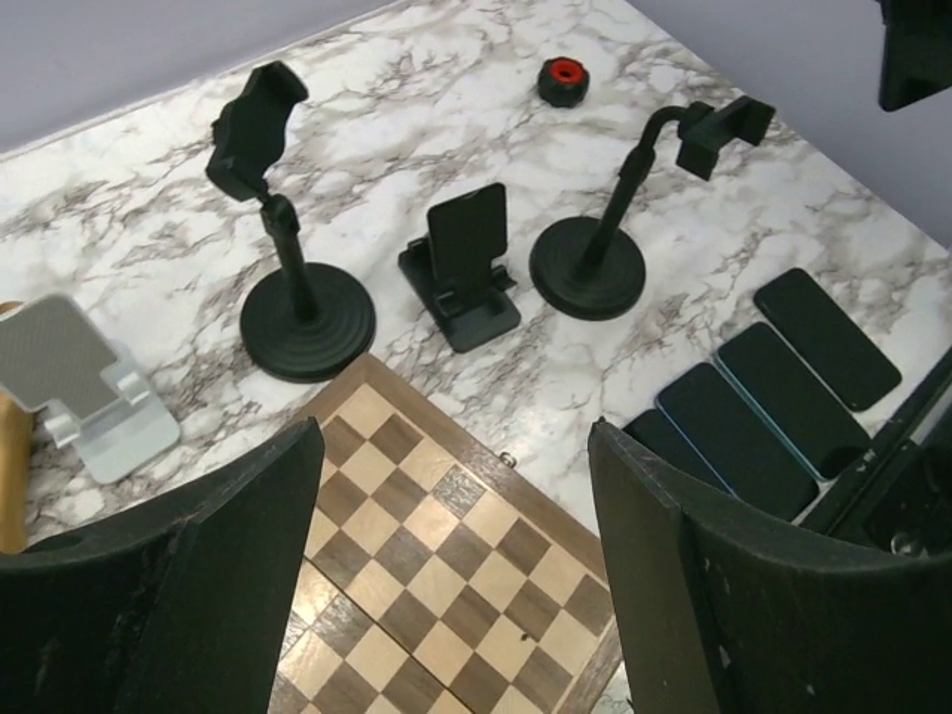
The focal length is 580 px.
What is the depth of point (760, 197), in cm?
63.8
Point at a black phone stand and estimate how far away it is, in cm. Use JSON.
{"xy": [448, 267], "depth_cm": 46.4}
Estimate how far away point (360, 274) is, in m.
0.53
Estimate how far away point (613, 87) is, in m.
0.69
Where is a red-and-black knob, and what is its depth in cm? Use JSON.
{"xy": [563, 78], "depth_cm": 64.6}
